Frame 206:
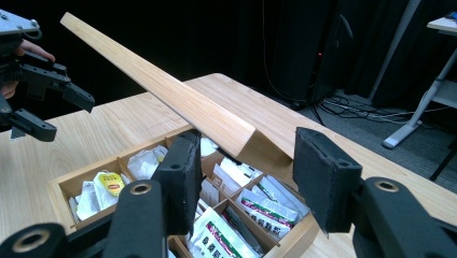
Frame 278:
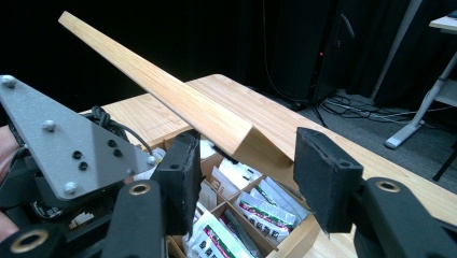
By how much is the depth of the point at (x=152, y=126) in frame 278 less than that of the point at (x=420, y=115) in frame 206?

1.14 meters

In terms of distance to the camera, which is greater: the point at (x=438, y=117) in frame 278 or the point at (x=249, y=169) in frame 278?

the point at (x=438, y=117) in frame 278

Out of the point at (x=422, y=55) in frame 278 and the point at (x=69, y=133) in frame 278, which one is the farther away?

the point at (x=422, y=55) in frame 278

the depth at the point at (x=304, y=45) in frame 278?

around 1.63 meters

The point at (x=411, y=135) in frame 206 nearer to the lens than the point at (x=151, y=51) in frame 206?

nope

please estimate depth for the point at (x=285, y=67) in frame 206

around 1.79 meters

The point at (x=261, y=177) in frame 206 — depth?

around 0.28 meters

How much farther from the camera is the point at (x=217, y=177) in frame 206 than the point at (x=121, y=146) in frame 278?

0.13 meters

